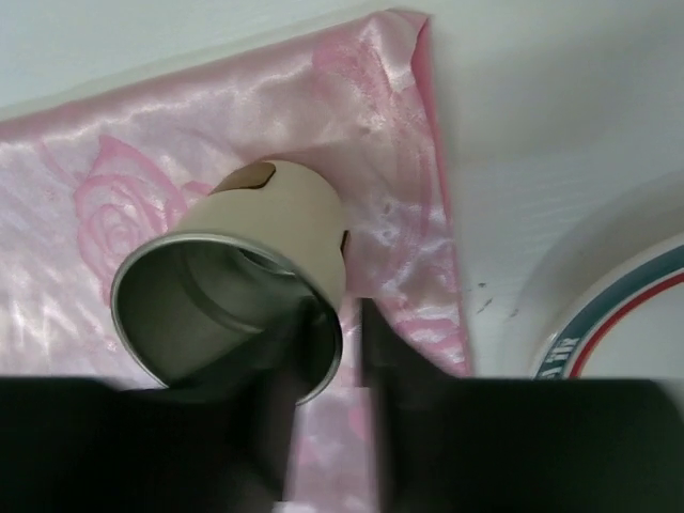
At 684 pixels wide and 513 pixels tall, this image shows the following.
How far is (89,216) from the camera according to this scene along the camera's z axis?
0.231 metres

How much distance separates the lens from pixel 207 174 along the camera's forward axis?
0.205m

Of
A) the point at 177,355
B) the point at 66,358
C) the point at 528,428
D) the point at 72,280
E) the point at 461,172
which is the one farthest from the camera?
the point at 66,358

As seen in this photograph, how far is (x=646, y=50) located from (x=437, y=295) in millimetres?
127

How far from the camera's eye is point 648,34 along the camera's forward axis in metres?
0.152

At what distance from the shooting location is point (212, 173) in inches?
8.05

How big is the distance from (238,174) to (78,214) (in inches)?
4.69

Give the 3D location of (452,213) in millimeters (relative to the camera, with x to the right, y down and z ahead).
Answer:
(46, -18, 190)

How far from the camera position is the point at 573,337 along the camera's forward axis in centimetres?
18.5

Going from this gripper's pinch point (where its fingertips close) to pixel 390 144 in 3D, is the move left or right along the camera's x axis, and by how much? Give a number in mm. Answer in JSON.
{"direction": "right", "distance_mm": 23}

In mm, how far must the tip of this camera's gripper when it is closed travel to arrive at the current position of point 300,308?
17

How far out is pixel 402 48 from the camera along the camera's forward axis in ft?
0.554

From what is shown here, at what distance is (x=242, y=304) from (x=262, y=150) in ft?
0.235

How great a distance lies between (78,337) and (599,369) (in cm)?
30.6

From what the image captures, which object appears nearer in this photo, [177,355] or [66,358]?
[177,355]

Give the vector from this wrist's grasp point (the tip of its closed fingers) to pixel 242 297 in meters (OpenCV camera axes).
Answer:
(-0.042, 0.000, 0.033)

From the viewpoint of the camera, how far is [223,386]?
2.85 inches

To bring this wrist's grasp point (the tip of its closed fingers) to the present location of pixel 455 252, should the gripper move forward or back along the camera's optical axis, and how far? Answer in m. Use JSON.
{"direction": "forward", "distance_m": 0.046}

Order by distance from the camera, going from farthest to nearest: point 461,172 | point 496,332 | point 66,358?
point 66,358 > point 496,332 > point 461,172

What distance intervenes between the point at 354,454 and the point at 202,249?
15.9 centimetres

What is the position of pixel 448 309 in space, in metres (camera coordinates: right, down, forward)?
(0.047, 0.027, 0.204)

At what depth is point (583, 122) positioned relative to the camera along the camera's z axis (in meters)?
0.166

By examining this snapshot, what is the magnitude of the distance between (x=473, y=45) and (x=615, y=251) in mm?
107

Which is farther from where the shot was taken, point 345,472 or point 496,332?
point 345,472

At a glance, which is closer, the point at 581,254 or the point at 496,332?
the point at 581,254

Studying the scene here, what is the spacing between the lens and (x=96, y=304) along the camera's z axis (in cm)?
25.7

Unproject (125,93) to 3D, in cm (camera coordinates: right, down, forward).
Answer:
(-10.8, -7.7, 19.9)
